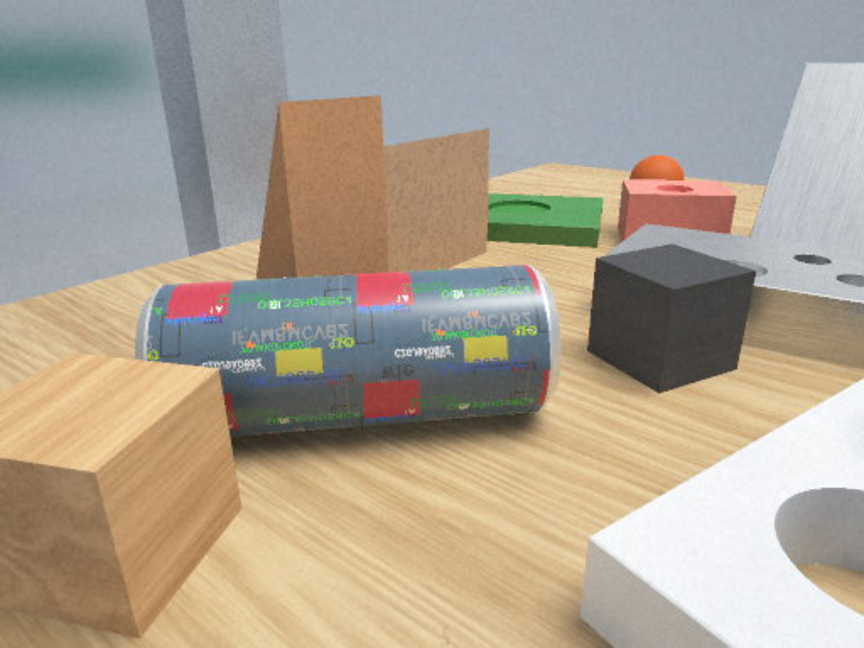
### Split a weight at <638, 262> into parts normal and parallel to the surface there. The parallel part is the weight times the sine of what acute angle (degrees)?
0°.

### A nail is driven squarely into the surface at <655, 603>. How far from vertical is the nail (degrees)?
90°.

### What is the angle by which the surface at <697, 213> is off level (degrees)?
90°.

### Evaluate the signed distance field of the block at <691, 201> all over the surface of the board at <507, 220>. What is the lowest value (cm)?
1.2 cm.

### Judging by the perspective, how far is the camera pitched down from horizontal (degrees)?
23°.

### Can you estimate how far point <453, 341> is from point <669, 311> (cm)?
8.7 cm.

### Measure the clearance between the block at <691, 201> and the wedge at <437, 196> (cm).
9.3 cm.

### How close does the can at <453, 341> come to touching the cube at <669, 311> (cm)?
3.7 cm.

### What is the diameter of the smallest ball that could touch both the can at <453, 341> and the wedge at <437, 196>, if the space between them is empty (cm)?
9.9 cm.

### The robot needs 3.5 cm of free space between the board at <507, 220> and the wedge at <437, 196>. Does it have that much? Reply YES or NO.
NO.

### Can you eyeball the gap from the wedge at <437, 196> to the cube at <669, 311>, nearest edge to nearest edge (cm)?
11.9 cm.

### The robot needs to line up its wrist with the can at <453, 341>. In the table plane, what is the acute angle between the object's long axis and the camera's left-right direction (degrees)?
7°.

